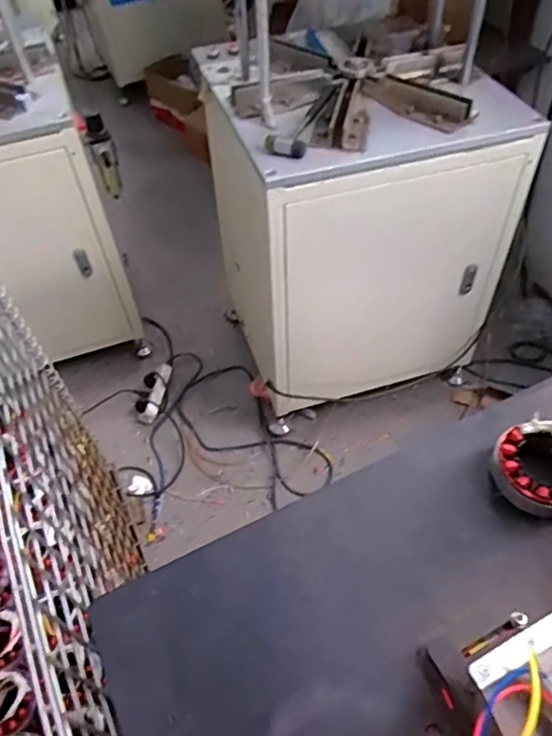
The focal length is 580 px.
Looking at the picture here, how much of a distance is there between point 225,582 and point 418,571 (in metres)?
0.17

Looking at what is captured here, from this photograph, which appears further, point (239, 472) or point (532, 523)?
point (239, 472)

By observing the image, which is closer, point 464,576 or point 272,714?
point 272,714

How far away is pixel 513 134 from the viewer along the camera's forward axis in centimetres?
106.9

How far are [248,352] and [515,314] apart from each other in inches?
31.74

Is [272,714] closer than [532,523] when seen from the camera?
Yes

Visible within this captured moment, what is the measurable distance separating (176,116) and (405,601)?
2.47 metres

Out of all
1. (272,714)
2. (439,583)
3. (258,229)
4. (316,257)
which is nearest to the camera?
(272,714)

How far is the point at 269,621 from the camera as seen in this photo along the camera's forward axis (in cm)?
49.4

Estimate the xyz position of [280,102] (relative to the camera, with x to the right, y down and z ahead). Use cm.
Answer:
(0.9, -51.5, 113.3)

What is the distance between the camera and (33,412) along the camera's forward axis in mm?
927

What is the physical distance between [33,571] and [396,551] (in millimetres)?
352

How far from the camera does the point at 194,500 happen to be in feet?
4.80

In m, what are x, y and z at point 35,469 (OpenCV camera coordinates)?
(-0.317, 0.133, 0.763)

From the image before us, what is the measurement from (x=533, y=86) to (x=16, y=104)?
51.64 inches

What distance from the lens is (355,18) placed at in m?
1.46

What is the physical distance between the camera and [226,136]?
1.23 metres

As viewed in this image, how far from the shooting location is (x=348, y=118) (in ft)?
3.47

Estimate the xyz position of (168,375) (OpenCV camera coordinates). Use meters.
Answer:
(-0.312, 0.023, 1.677)

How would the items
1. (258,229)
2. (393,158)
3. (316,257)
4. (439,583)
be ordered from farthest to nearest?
(258,229) > (316,257) > (393,158) > (439,583)

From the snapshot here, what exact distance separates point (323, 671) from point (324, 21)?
1.62 metres

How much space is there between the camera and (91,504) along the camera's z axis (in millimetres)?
1017

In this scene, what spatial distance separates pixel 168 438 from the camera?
1612 millimetres
